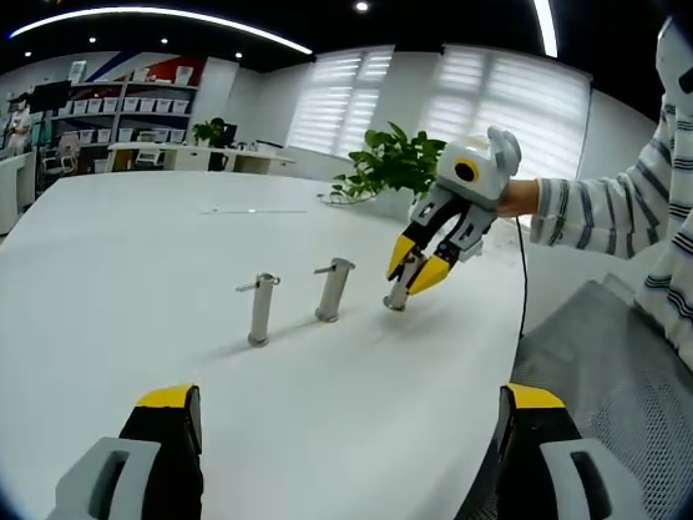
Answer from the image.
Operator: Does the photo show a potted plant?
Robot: Yep
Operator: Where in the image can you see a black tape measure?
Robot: This photo doesn't show any black tape measure.
